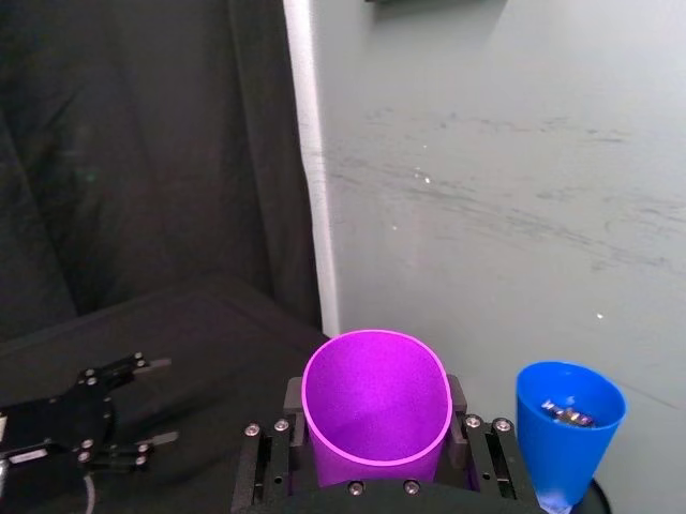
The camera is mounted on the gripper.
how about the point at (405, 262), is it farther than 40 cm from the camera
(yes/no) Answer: yes
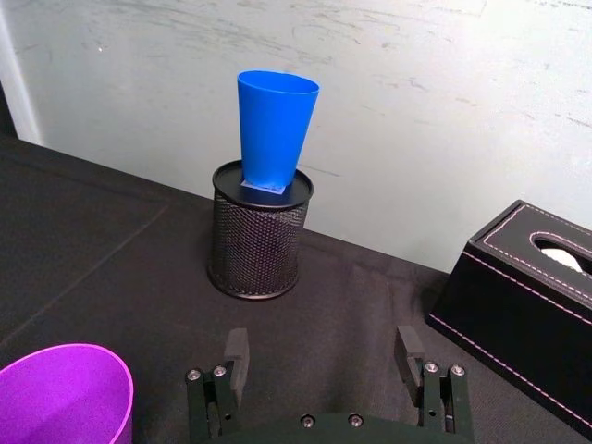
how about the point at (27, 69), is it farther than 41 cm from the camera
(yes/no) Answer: yes
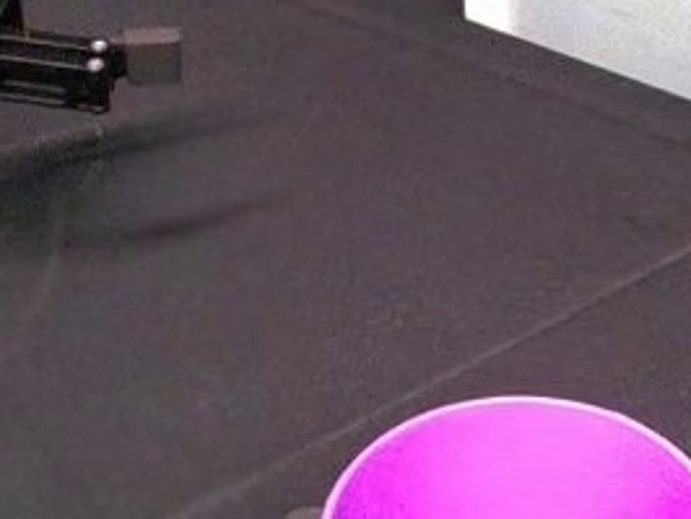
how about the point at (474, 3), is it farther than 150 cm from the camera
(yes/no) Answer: no
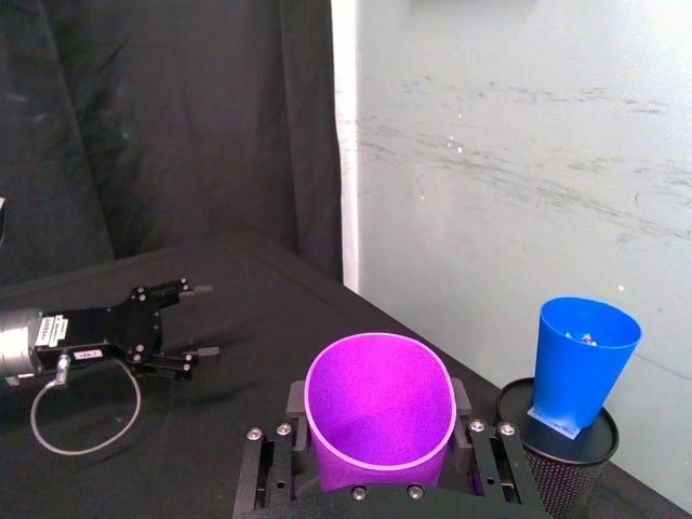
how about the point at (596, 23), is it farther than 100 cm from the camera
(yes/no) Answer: no
